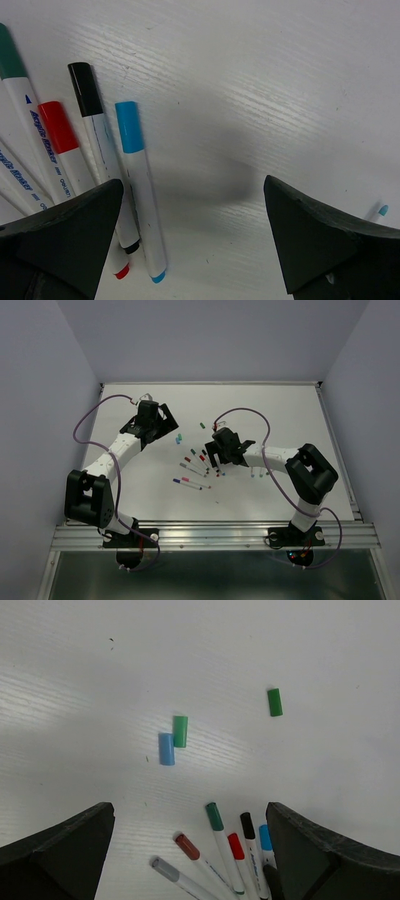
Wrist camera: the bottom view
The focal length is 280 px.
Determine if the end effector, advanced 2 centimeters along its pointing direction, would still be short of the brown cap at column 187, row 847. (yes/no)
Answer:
Yes.
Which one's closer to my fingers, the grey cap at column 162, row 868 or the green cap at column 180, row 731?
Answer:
green cap
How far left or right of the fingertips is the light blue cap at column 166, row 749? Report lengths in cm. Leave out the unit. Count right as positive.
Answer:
-2.6
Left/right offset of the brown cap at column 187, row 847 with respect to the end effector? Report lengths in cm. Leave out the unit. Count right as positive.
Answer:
-0.8
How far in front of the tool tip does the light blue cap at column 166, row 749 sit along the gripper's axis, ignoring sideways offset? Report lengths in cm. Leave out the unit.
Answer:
10.7
